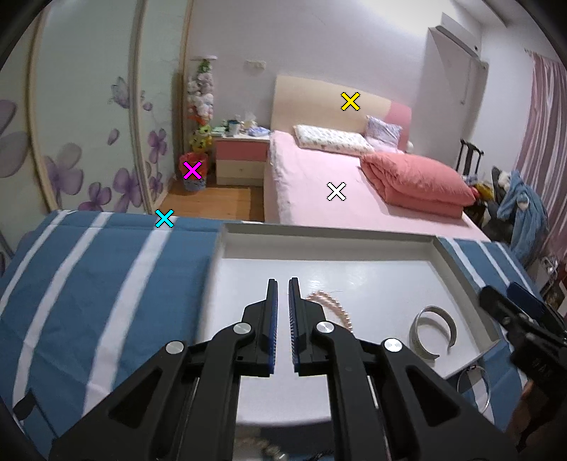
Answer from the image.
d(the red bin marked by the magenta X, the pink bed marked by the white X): 1.19 meters
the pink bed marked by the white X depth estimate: 1.12 meters
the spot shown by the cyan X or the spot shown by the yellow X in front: the spot shown by the cyan X
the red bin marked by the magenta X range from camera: 1.65 meters
